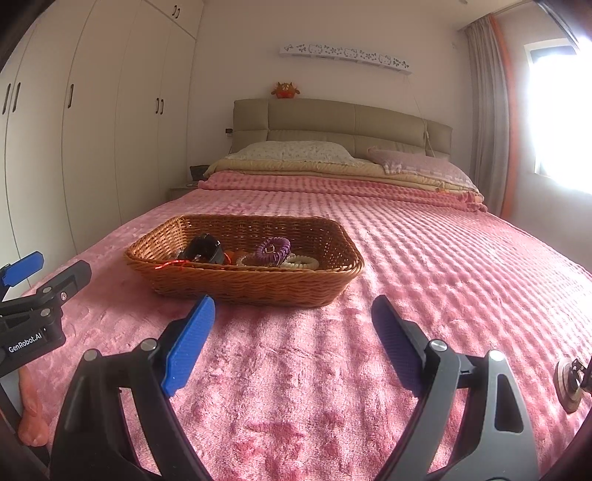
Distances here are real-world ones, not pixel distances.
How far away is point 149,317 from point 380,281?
0.317 m

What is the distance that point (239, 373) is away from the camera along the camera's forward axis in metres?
0.171

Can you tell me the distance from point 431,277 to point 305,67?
6.459ft

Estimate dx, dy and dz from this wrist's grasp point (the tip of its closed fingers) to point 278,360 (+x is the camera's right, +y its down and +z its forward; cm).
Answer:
(-1.7, 7.3, 5.8)

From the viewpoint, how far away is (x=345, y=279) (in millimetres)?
223

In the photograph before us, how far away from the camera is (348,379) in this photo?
169 millimetres

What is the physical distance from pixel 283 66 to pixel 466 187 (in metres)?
1.717

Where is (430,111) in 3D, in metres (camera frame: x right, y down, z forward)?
(1.262, -1.198, 1.596)

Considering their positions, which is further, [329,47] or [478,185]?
[478,185]

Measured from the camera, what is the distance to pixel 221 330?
0.709ft

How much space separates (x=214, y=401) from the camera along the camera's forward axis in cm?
13.9

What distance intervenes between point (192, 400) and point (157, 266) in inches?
5.47

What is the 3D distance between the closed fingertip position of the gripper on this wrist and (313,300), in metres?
0.124

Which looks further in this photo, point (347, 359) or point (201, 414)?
point (347, 359)

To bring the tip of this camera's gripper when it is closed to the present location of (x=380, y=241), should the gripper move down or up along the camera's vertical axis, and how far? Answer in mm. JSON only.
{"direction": "up", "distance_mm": 35}

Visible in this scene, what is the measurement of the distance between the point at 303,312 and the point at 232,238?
194 millimetres

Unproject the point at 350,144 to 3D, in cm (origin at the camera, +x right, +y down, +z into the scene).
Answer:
(41.8, -72.6, 159.7)

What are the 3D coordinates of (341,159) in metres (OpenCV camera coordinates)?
(0.254, -0.442, 1.176)

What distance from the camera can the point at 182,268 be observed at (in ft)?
0.691

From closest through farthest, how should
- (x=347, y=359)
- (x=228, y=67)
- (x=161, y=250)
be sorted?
(x=347, y=359)
(x=161, y=250)
(x=228, y=67)

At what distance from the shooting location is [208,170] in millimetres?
1151

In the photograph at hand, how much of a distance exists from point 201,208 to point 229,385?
0.587 m

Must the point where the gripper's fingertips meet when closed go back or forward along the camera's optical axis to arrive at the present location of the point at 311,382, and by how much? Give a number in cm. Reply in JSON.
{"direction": "forward", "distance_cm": 3.7}

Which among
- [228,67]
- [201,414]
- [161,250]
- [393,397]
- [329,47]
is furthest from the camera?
[228,67]

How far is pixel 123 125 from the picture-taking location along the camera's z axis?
0.972 meters

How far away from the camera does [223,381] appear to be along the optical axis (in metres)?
0.159

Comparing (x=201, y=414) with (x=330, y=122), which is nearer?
(x=201, y=414)
